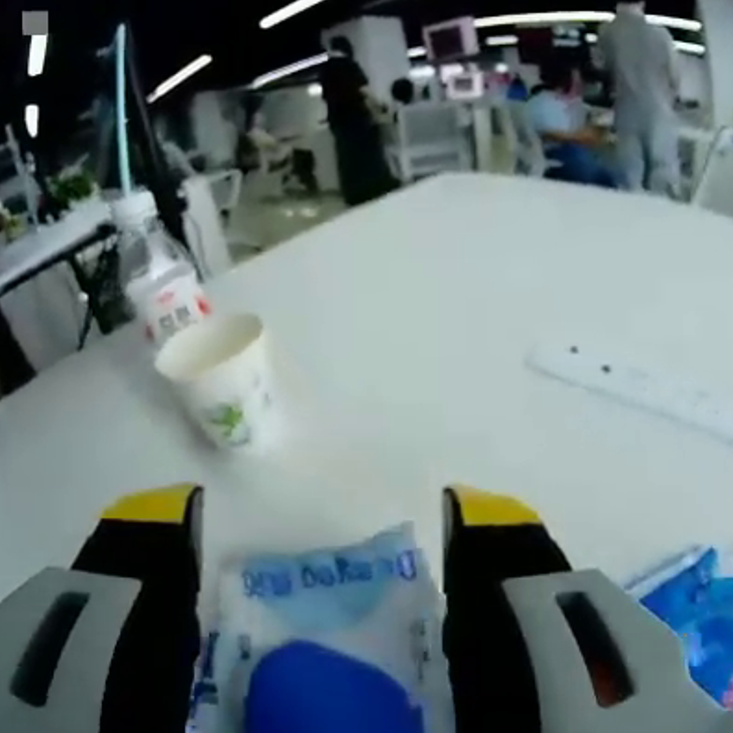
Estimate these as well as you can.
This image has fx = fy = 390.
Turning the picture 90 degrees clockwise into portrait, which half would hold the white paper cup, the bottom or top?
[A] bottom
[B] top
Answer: B
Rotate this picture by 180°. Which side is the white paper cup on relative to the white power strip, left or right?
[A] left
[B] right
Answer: B
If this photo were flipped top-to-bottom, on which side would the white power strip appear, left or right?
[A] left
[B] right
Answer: B
